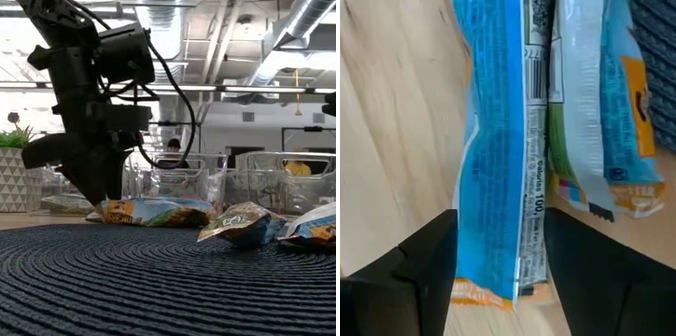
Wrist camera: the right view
- the blue granola bar located at (496, 140) L-R distance from jaws: Left: 0.3 centimetres.
- Vertical direction from the gripper's centerline to the blue granola bar located at (496, 140) in wrist view: Up.
- depth reading for the blue granola bar located at (496, 140): 10.1 centimetres.
